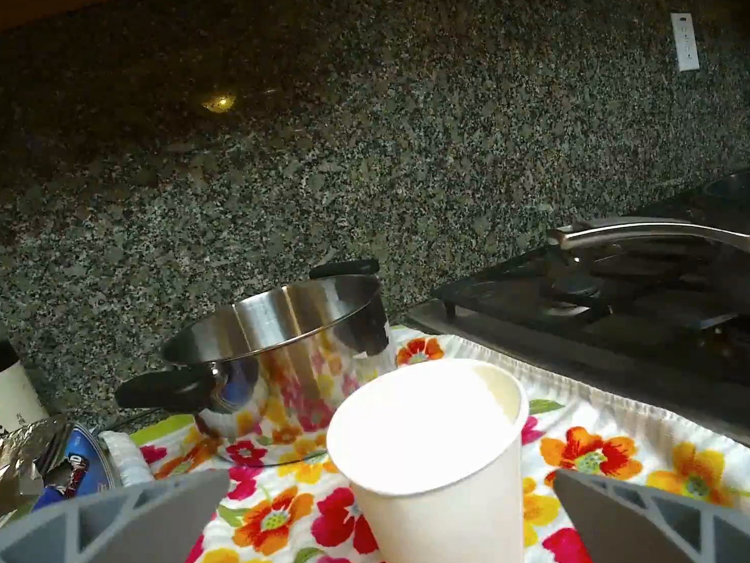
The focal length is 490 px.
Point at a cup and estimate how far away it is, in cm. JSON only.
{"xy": [441, 511], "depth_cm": 16.8}
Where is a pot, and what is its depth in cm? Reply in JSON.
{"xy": [266, 368], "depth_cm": 33.5}
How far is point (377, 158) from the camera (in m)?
0.640
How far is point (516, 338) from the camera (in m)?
0.479
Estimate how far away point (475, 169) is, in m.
0.711
